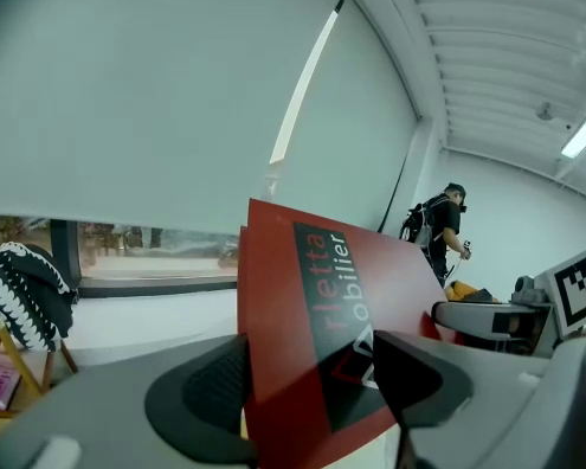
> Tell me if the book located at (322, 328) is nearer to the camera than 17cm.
Yep
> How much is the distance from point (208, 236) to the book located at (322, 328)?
92.1cm
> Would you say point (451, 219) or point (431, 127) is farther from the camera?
Point (431, 127)
